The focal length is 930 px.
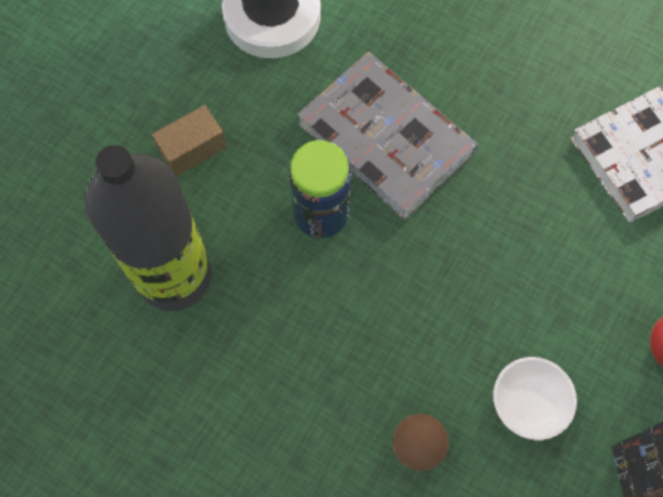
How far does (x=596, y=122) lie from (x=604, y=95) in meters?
0.06

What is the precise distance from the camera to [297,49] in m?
1.16

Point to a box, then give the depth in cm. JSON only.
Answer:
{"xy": [189, 140], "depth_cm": 107.4}

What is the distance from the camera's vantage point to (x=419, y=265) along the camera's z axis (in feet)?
3.51

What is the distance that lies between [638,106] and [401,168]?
29.7cm

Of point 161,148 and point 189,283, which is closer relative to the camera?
point 189,283

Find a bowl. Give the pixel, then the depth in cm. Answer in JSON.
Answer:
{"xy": [535, 398], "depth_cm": 101.4}

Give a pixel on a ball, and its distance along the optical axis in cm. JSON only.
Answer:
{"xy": [420, 442], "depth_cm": 94.5}

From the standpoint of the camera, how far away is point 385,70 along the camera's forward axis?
1.12 m

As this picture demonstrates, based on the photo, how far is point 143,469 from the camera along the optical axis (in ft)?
3.26

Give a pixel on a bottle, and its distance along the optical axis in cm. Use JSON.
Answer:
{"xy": [148, 228], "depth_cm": 82.6}

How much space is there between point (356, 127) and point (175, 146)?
215mm

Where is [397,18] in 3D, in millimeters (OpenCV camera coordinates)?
(84, -295, 1179)

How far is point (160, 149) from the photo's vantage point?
108.5 centimetres

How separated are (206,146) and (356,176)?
0.18m

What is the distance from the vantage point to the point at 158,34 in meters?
1.17

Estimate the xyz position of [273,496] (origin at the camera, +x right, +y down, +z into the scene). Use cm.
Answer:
(-6.1, 26.2, 98.4)

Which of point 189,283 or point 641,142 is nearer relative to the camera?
point 189,283

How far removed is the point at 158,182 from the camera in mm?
821

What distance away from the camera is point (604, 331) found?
3.421ft
